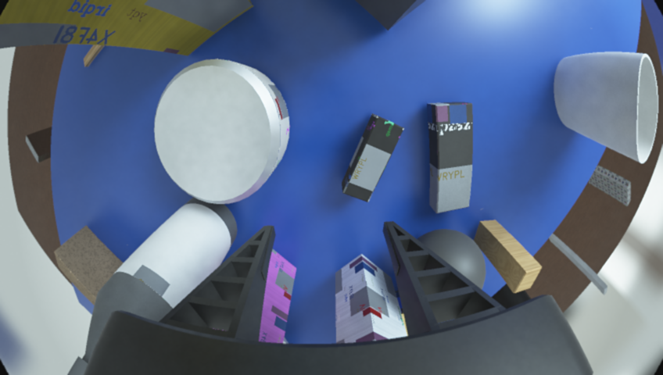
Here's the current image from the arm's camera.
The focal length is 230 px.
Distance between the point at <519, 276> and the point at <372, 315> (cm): 10.5
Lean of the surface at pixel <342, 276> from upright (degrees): 0
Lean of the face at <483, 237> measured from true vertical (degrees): 0
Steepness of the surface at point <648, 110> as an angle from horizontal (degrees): 89
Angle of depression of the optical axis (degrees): 67
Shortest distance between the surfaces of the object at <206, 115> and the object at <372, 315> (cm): 9.5
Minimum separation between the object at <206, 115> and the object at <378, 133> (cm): 4.2
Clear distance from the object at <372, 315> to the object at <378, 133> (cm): 5.5
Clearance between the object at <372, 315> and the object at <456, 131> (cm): 6.6
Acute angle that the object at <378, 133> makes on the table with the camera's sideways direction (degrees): 68
